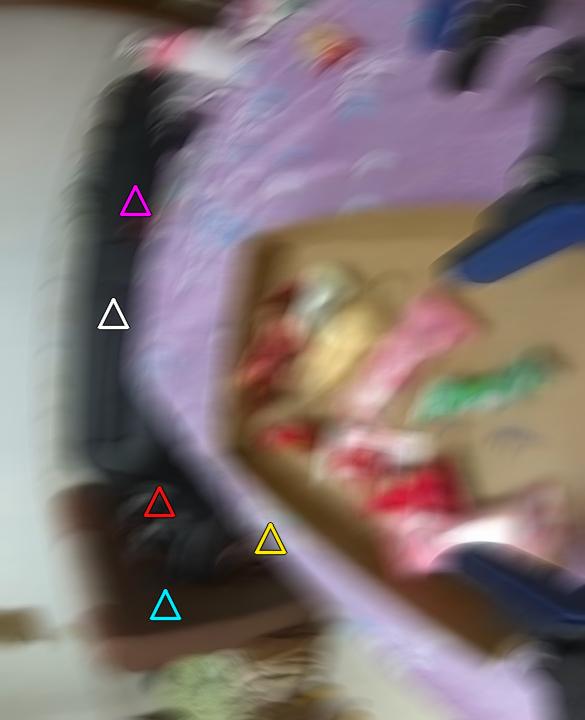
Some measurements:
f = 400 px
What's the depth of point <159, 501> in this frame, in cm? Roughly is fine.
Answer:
138 cm
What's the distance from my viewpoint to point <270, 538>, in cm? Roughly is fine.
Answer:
35 cm
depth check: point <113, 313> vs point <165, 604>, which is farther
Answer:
point <113, 313>
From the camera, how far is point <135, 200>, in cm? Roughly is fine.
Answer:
141 cm
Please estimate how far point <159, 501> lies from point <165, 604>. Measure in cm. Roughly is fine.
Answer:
40 cm
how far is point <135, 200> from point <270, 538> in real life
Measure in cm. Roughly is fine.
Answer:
147 cm
